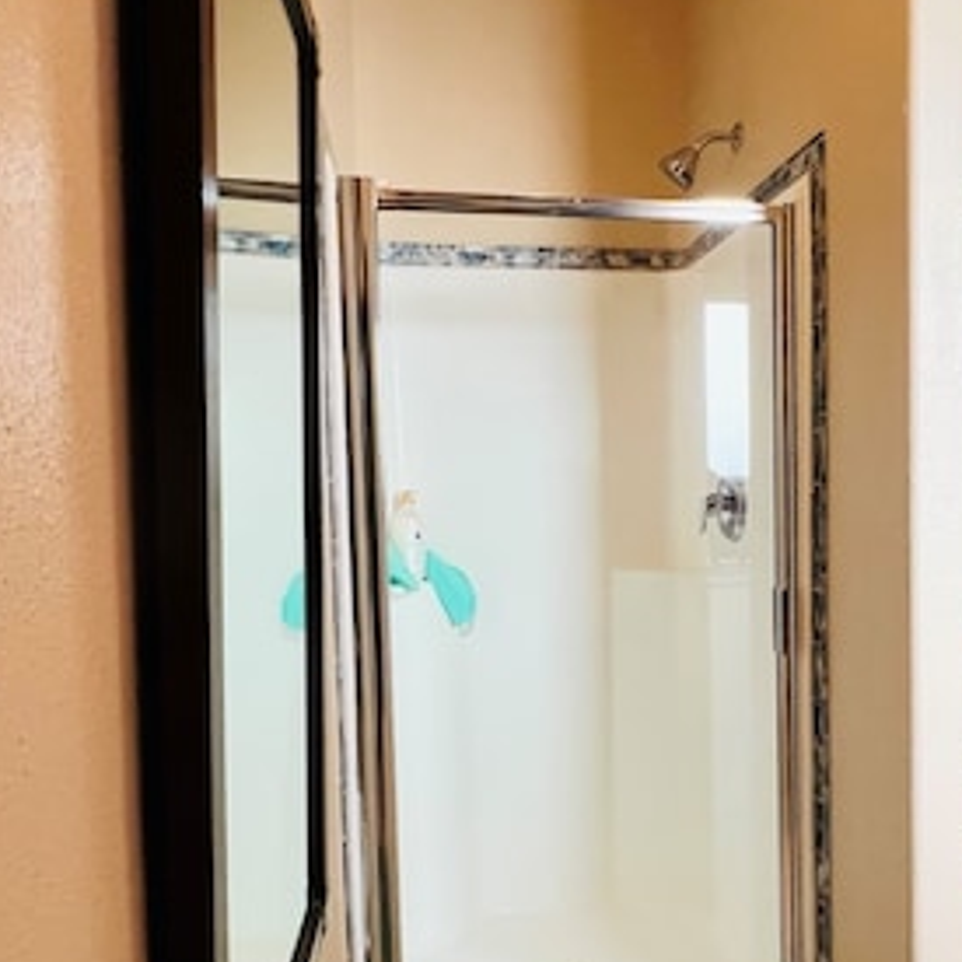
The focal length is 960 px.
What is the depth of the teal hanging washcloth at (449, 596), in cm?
249.8
